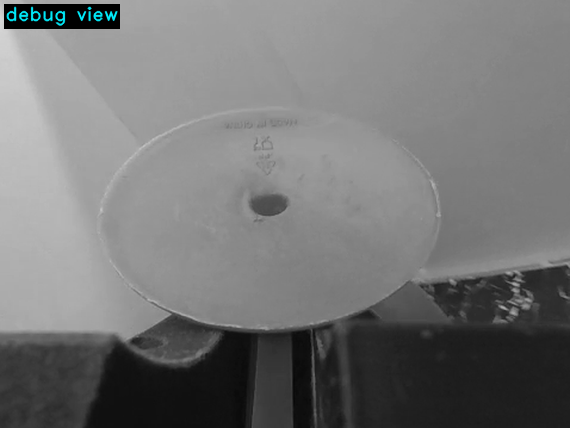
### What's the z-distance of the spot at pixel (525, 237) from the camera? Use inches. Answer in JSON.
{"answer_in": 28.7}

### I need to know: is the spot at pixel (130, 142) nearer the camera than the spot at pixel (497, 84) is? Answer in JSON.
{"answer": false}

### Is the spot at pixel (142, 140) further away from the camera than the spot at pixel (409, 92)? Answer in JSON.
{"answer": true}

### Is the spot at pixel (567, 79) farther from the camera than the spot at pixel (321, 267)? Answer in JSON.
{"answer": true}

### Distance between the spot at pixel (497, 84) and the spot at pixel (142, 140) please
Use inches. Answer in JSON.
{"answer_in": 28.9}

